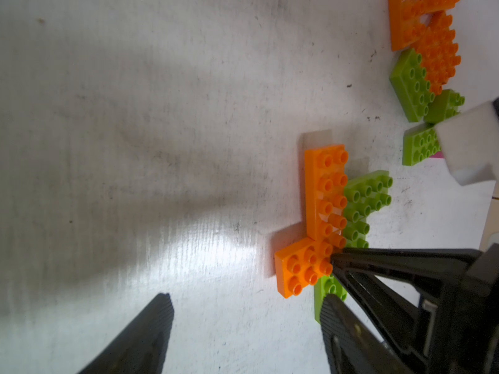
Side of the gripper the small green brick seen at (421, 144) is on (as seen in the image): right
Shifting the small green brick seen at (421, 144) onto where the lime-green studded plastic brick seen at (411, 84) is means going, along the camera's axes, 3.2 centimeters left, 4.8 centimeters up and 2.6 centimeters back.
